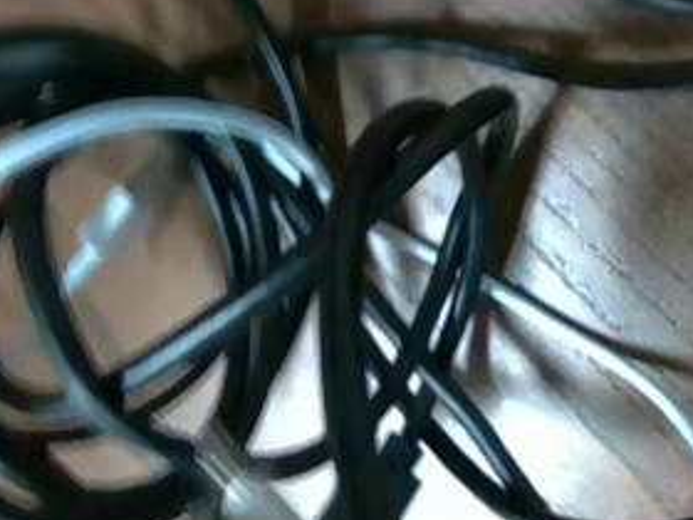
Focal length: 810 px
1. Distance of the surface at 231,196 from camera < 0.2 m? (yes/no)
yes
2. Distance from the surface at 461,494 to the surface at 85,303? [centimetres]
10.4 cm
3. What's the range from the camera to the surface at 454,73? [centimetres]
15.1 cm
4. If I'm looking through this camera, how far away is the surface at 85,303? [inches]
8.2 in
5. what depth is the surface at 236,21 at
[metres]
0.169 m
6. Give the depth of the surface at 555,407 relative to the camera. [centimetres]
15.7 cm
